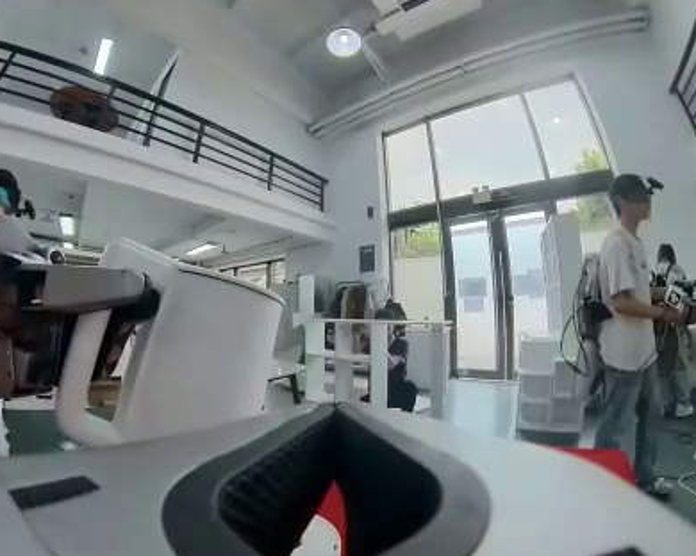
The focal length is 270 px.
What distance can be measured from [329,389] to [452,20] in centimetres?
471.8

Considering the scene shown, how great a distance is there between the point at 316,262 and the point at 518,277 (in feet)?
9.71

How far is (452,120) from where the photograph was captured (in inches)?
140.65

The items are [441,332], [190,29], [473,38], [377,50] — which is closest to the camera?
[441,332]

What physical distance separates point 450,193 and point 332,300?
2283 mm

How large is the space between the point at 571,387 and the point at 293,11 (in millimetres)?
5354

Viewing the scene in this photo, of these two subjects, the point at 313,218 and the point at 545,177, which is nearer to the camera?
the point at 545,177

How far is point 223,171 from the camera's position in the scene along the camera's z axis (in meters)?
3.00

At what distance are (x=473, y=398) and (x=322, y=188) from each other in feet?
12.23

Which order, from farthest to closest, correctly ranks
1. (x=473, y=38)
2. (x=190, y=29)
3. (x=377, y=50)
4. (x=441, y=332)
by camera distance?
(x=377, y=50)
(x=473, y=38)
(x=190, y=29)
(x=441, y=332)

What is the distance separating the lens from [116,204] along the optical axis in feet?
8.09

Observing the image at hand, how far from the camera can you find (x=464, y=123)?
346.5cm

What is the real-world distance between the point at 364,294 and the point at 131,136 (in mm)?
3684

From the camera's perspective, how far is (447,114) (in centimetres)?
361.7

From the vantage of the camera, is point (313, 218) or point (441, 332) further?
point (313, 218)

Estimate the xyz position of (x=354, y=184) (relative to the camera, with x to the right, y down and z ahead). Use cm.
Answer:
(10.6, -149.1, 411.8)

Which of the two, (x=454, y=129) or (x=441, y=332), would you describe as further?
(x=454, y=129)

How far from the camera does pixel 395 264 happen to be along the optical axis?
12.918 ft

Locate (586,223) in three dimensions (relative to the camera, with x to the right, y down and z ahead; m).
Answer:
(2.864, -0.606, 2.600)

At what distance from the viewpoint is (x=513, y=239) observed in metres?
3.12

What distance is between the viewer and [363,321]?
6.539 feet

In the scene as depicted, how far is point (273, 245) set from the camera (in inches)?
184.91

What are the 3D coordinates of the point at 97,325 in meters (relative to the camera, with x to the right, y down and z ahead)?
(-0.207, 0.043, 0.172)
